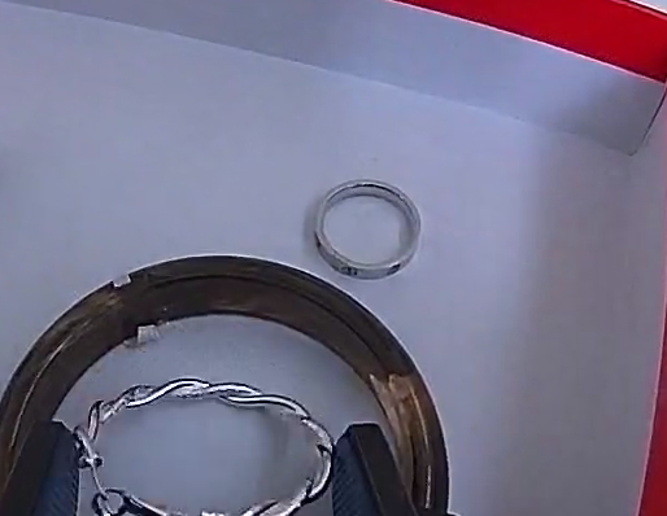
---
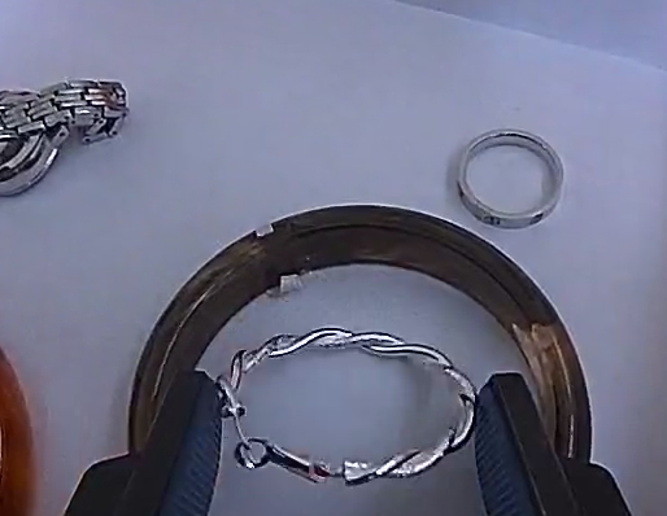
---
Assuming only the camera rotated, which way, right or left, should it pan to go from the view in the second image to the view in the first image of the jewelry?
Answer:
Right.
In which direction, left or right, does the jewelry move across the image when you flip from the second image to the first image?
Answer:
Left.
